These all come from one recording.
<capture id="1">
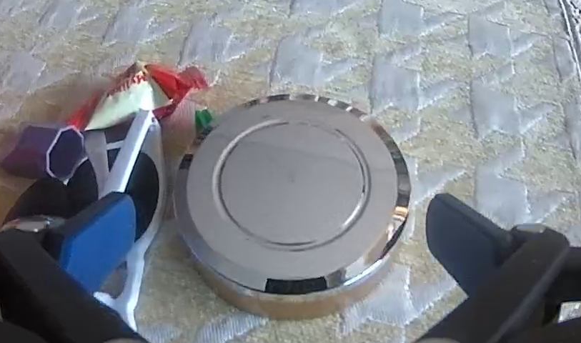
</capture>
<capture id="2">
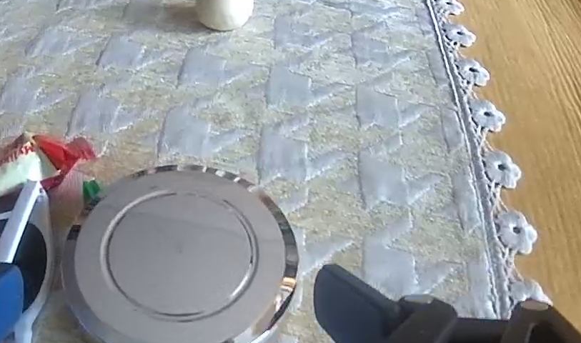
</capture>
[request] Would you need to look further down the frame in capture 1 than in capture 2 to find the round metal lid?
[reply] no
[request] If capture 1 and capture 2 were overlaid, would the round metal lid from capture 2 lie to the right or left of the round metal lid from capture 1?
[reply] left
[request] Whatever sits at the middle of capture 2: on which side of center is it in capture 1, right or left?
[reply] right
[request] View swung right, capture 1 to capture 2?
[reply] yes
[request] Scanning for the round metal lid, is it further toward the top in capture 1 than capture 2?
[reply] yes
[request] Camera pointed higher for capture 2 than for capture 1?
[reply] yes
